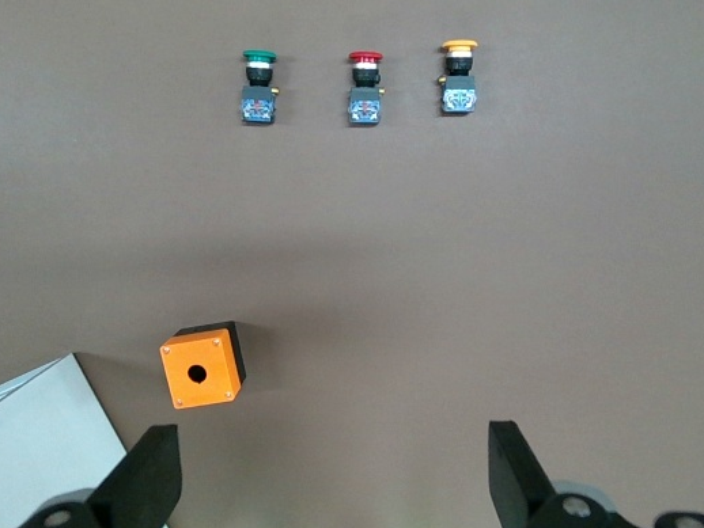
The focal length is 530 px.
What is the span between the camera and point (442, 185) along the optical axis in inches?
24.38

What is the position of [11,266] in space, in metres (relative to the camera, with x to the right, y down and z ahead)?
(-0.421, 0.003, 0.660)

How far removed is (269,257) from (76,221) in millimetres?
239

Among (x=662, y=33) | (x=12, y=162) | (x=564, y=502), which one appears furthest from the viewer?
(x=12, y=162)

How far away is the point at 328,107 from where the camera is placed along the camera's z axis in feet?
1.989

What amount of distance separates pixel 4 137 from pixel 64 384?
0.303m

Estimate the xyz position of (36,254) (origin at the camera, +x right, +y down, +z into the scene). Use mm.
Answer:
(-389, -12, 655)

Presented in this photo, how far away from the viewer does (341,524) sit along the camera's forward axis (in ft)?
2.356

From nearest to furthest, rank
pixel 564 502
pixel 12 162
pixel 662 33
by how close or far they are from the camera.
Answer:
pixel 564 502 → pixel 662 33 → pixel 12 162

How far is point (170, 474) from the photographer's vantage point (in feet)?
0.490

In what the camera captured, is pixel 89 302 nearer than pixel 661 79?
No

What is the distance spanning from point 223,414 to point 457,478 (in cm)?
31.6

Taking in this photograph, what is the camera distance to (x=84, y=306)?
667 mm

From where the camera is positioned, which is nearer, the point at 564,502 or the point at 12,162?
the point at 564,502

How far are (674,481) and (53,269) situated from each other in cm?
84.3

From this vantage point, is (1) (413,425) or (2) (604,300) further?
(1) (413,425)

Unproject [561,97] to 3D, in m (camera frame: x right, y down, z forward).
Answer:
(0.244, -0.194, 0.593)

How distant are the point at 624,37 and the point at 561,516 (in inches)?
24.66

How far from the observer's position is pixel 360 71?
57.1cm

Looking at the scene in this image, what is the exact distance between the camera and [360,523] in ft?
2.351

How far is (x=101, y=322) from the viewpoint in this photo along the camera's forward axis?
670mm

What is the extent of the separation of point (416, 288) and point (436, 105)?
220 millimetres

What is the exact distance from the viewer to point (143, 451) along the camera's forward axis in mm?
134
